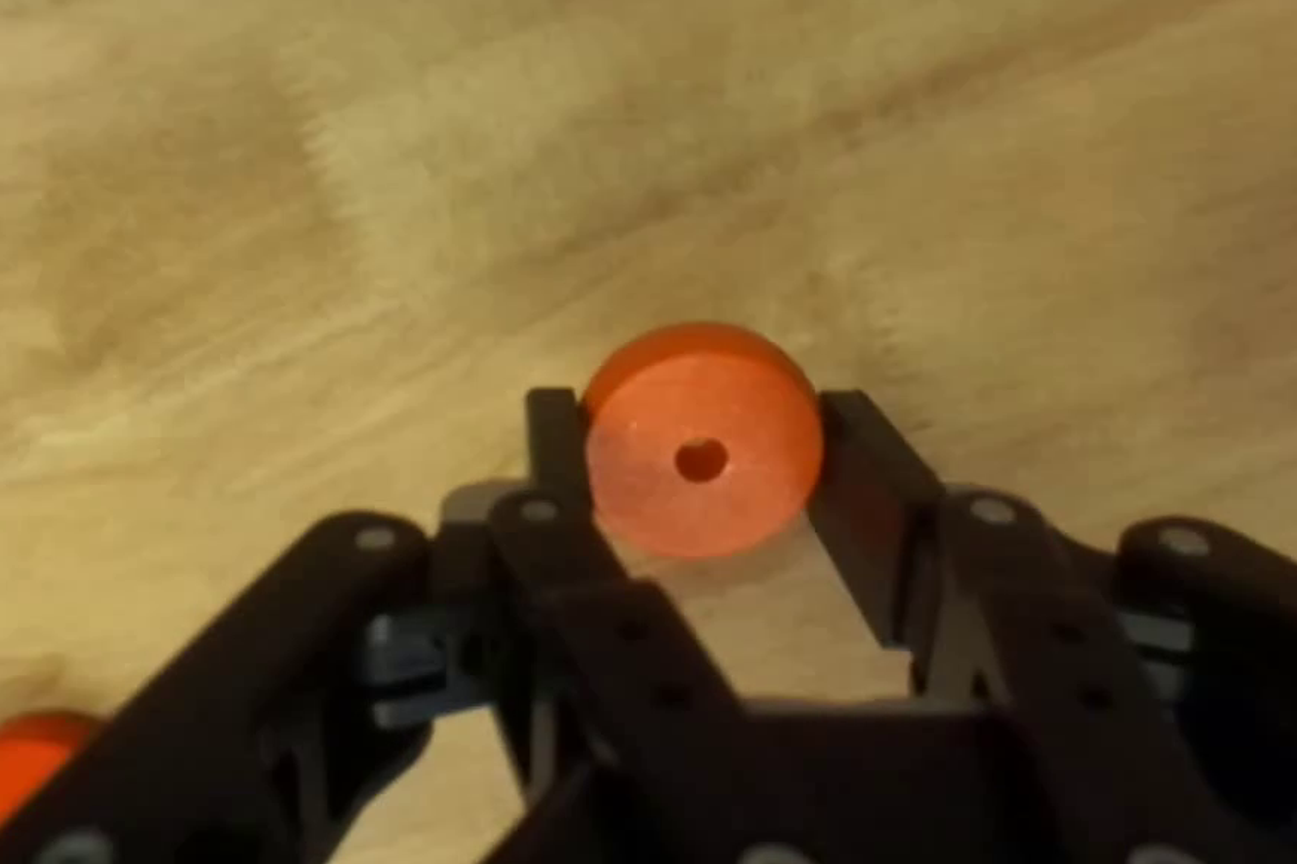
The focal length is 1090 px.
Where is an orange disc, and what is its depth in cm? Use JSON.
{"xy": [702, 399], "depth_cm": 15.5}
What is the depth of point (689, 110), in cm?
18.4
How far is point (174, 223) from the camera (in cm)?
19.0
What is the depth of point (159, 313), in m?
0.194
